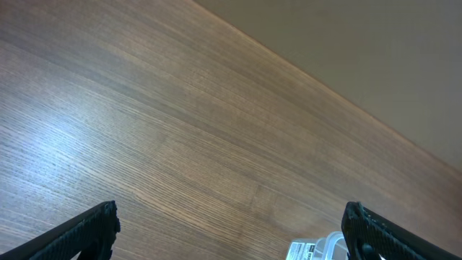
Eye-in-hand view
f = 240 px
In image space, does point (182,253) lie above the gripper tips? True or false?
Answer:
false
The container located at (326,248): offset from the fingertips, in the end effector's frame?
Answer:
right by 11.4 cm; down by 17.7 cm; forward by 11.7 cm
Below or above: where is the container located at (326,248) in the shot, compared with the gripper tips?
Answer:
below
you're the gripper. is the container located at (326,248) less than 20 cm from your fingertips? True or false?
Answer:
false
